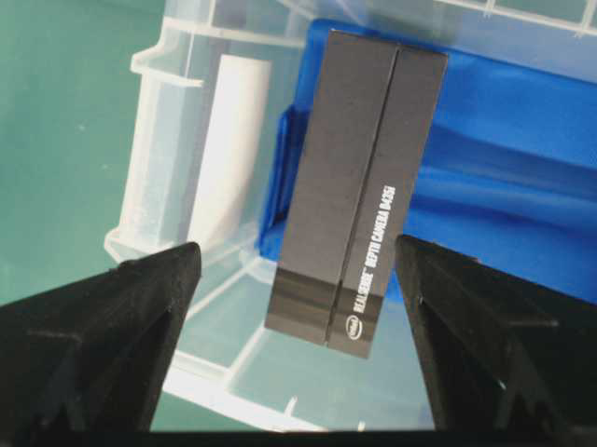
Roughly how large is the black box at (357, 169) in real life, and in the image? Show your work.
Actual size ≈ 13.8 cm
Endpoints: (314, 342), (389, 42)
Size in pixels = √((389 - 314)² + (342 - 42)²) = 309 px
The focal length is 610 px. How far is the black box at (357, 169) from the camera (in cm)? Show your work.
Distance = focal length × actual size / size in pixels = 610 × 13.8 / 309 = 27.2 cm
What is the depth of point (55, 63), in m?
0.43
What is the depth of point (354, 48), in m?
0.25
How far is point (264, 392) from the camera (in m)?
0.27
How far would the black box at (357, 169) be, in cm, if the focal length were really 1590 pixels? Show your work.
Distance = focal length × actual size / size in pixels = 1590 × 13.8 / 309 = 71.0 cm
